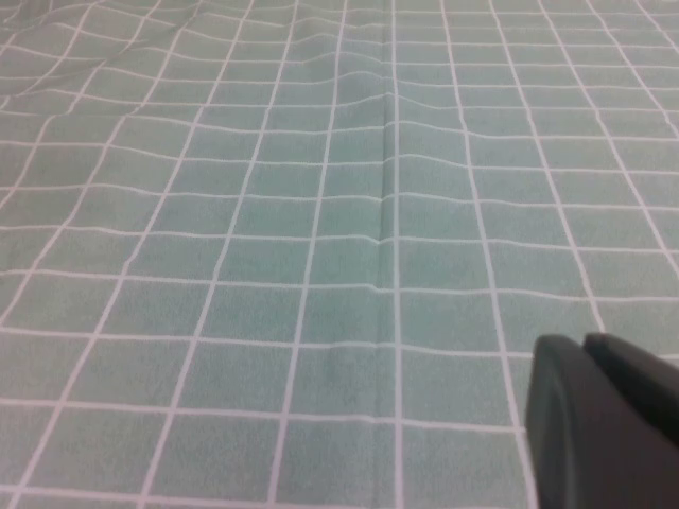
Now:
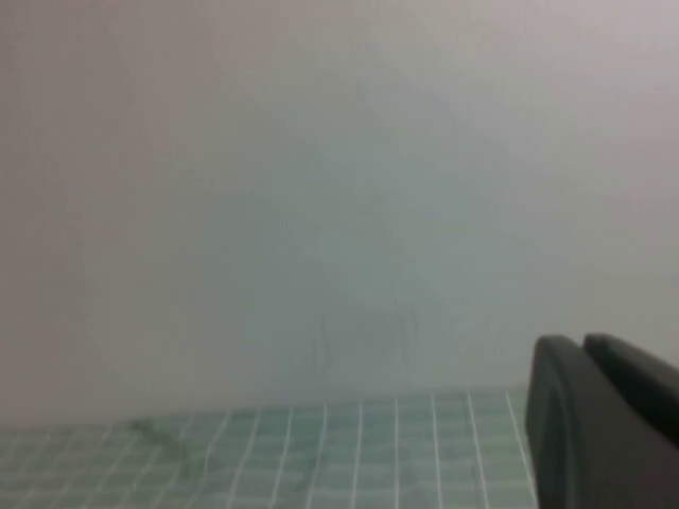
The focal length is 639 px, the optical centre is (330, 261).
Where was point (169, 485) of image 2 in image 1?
[3, 19]
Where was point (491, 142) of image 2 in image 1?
out of view
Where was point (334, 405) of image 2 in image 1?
out of view
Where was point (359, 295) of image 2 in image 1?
out of view
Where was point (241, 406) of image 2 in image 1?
out of view
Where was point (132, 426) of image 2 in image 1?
out of view
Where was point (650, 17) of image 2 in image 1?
out of view
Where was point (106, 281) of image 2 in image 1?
out of view
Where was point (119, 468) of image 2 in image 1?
out of view
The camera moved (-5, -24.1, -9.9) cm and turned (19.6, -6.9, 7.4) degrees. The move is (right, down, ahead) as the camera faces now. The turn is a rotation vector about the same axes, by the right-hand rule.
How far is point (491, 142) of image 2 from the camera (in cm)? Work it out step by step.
Match in image 1: out of view, so can't triangulate
Depth by eye ~ 71.8 cm
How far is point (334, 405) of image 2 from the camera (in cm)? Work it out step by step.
Match in image 1: out of view, so can't triangulate
Depth by eye ~ 88.0 cm
